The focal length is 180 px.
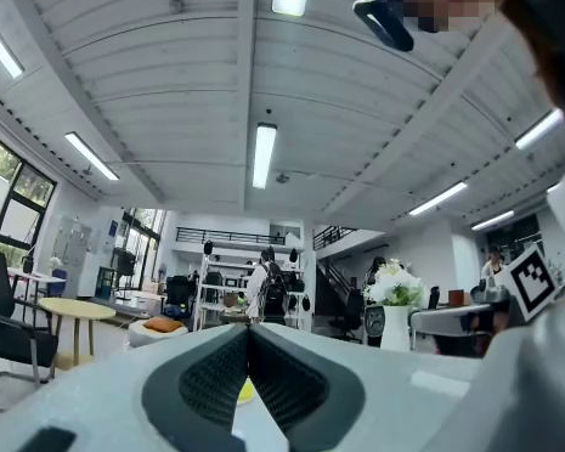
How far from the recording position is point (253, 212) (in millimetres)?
3990

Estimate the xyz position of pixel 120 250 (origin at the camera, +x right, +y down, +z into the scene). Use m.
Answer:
(-3.860, 0.591, 3.339)

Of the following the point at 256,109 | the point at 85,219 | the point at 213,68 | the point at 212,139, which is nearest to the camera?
the point at 213,68

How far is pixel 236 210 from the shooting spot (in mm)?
3918

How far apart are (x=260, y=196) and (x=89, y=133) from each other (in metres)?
3.174

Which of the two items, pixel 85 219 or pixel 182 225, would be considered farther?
pixel 182 225

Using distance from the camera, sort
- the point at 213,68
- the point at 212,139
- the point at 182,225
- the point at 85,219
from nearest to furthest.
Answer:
1. the point at 213,68
2. the point at 212,139
3. the point at 85,219
4. the point at 182,225

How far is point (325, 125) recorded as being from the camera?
2.062m

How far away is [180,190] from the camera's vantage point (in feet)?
11.002

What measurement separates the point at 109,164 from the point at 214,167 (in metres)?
1.895

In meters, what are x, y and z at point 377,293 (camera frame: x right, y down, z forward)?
(0.281, 0.192, 0.505)

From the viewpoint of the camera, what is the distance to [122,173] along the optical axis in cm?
256.0

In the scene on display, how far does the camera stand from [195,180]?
10.021 feet

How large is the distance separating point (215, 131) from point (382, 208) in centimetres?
369.8

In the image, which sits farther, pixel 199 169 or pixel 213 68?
pixel 199 169

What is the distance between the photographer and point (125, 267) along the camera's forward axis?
346.5cm

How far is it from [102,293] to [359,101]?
6047 millimetres

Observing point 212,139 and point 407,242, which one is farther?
point 407,242

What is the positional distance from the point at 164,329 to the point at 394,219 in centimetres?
541.3

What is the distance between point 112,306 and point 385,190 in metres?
5.805

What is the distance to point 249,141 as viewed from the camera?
2290 mm

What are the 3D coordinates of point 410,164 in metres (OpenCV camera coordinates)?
(1.987, -0.934, 2.586)

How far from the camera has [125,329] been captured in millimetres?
2139
